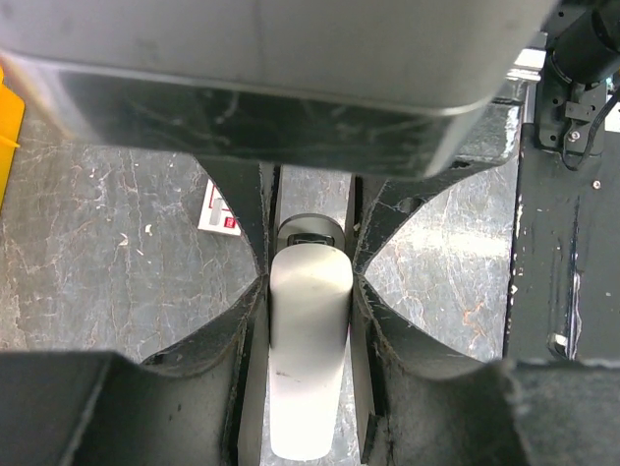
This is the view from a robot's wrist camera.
Which is nearer to the camera, would you say: the spot at (301, 429) or the spot at (548, 123)?

the spot at (301, 429)

How far away does the spot at (420, 250) sit from the point where this was shot?

37.3 centimeters

The spot at (90, 204) — depth?

36.4 centimeters

Need to know the nearer one: the spot at (521, 303) or the spot at (596, 378).

the spot at (596, 378)

How far is the spot at (90, 204) to the spot at (548, 123)?

45.9 centimeters

distance from the spot at (596, 378) to the spot at (420, 250)?

35.0 centimeters

Between the spot at (521, 303) and the spot at (475, 261), how far is it?

6.0 centimeters

